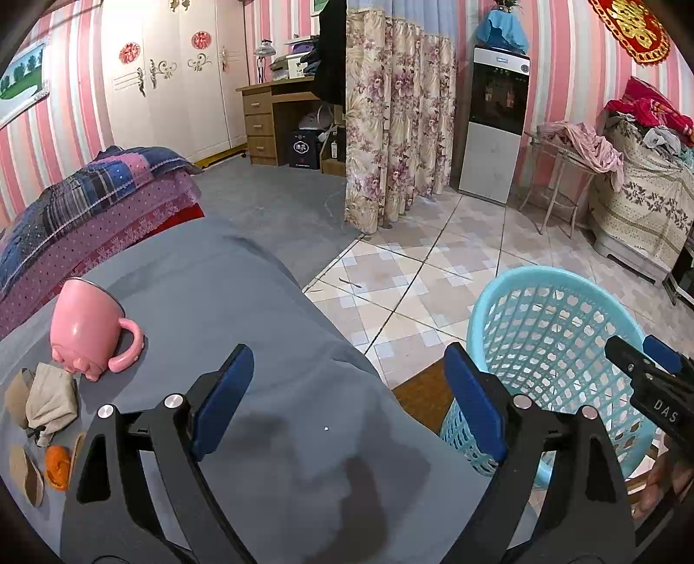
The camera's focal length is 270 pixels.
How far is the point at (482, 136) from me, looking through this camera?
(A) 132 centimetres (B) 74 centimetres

A

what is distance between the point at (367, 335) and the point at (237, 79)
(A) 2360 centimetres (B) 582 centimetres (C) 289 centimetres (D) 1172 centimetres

C

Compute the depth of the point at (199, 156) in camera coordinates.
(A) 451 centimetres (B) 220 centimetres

B

